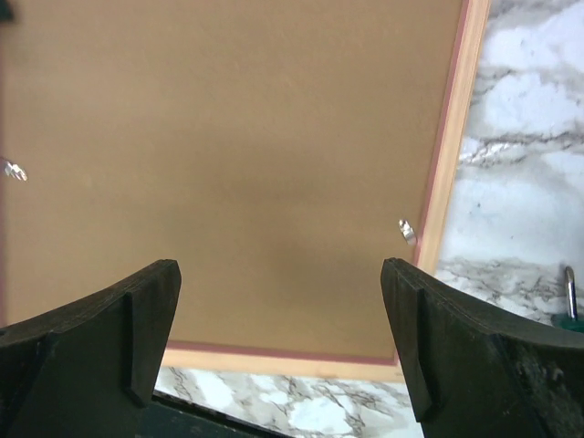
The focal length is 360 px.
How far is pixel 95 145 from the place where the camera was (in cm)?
25.6

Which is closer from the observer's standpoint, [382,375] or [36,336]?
[36,336]

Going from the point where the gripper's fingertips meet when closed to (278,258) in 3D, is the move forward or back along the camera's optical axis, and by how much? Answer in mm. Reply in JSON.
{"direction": "forward", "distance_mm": 128}

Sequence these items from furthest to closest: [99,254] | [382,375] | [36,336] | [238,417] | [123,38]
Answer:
[238,417] → [382,375] → [99,254] → [123,38] → [36,336]

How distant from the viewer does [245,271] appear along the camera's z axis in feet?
0.91

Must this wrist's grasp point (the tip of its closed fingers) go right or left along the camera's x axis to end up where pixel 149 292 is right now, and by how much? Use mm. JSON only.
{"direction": "left", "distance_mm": 41}

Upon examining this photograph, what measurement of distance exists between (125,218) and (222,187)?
0.08 metres

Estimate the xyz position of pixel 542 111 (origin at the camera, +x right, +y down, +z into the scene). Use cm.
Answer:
(18.3, -8.0, 26.1)

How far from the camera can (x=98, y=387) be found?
87mm

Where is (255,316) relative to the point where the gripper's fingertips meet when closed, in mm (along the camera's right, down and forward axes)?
(-25, 57, 138)

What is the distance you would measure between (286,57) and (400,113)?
0.09 meters

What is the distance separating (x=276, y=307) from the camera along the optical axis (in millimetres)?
286

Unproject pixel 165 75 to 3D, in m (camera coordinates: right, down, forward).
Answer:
(-0.091, -0.102, 0.250)

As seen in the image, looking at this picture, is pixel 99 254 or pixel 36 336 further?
pixel 99 254

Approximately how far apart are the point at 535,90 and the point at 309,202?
0.18m

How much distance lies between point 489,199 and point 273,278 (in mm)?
179

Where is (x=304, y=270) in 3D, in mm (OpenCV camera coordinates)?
(8, 39, 280)

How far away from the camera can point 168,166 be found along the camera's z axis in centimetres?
26.1

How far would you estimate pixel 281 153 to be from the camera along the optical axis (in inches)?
10.32

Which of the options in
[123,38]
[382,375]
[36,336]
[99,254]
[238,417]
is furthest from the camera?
[238,417]

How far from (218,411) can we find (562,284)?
0.33 meters

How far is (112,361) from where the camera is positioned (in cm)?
9.4

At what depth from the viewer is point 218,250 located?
0.900ft

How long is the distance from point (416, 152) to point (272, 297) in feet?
0.51

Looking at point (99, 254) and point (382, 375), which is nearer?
point (99, 254)

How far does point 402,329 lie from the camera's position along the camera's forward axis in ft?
0.41

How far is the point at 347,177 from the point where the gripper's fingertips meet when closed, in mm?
136
